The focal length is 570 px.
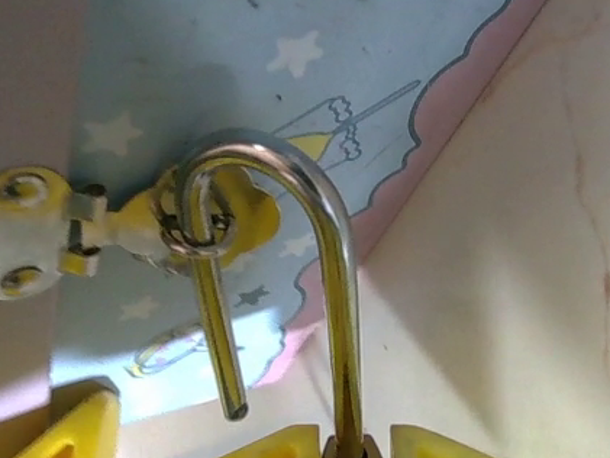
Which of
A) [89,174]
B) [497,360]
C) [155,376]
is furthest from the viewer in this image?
[155,376]

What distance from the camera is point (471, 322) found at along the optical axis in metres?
0.095

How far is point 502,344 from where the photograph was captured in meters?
0.090

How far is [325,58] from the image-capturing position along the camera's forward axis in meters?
0.070

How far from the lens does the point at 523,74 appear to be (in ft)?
0.270

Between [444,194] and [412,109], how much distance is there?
20 mm

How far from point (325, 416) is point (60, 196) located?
0.301ft

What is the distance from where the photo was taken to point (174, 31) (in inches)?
2.36

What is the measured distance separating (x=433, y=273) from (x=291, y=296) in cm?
3.0

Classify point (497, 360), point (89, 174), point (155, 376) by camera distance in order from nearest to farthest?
point (89, 174)
point (497, 360)
point (155, 376)

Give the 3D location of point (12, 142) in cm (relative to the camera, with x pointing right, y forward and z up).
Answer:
(-2.9, 6.0, 0.9)

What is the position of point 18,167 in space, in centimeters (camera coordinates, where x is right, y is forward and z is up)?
(-3.1, 6.4, 0.7)

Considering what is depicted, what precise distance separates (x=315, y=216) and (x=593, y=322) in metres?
0.043

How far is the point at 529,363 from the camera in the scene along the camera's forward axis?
86 mm

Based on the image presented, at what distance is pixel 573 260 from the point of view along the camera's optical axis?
0.078 m

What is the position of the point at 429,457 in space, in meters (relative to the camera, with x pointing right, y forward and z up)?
(0.018, 0.079, -0.033)

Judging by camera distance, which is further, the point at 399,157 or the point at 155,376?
the point at 155,376

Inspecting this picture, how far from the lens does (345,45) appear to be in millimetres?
70

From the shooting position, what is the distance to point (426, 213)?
0.102m

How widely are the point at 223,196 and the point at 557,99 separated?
0.048 m

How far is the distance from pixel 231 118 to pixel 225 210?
13 mm

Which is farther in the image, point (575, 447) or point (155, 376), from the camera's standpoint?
point (155, 376)

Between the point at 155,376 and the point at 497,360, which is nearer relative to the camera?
the point at 497,360
